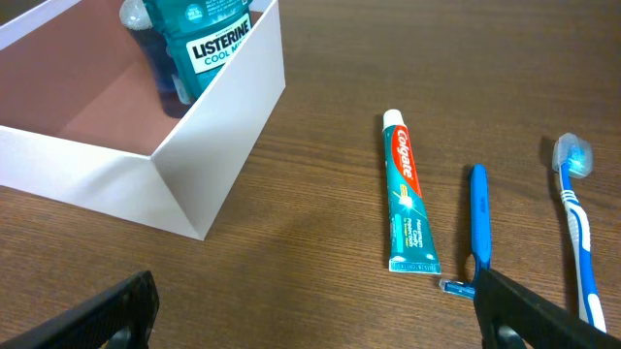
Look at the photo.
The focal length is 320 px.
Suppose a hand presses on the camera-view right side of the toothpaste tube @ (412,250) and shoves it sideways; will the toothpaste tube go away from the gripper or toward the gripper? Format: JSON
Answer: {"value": "toward the gripper"}
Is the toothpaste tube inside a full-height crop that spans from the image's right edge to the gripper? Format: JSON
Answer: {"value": "yes"}
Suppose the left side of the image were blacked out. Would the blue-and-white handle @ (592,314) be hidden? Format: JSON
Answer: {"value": "no"}
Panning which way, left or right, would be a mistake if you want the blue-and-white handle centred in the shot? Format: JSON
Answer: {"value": "left"}
